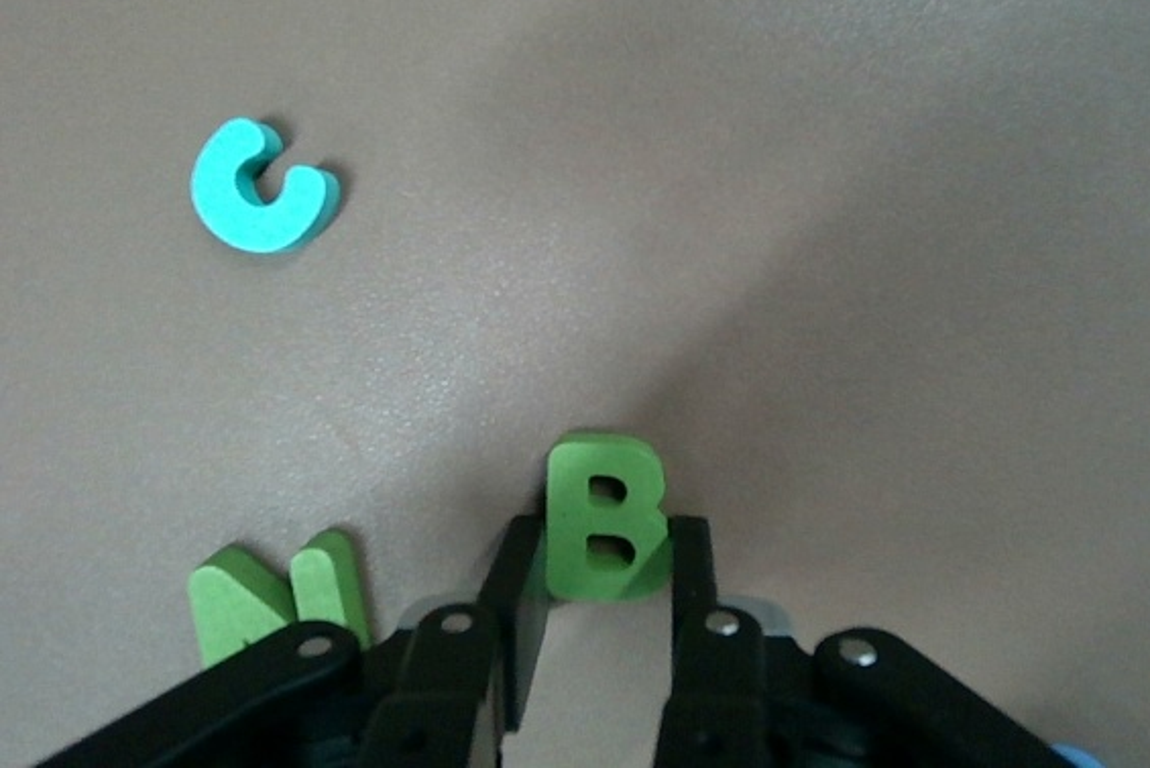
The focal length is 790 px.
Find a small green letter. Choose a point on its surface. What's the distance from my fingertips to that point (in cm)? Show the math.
Where the fingertips would meet: pixel (608, 586), depth ≈ 16.4 cm
Small green letter: pixel (607, 528), depth ≈ 15.1 cm
Forward = object depth - fingertip depth = 15.1 - 16.4 = -1.3 cm
Right of the fingertips ≈ 0.1 cm
Down from the fingertips ≈ -1.6 cm
Straight-line distance = sqrt(forward^2 + right^2 + down^2) = sqrt((-1.3)^2 + 0.1^2 + (-1.6)^2) = 2.1 cm
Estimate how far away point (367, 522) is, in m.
0.158
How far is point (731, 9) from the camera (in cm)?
15.2
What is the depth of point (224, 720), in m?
0.094
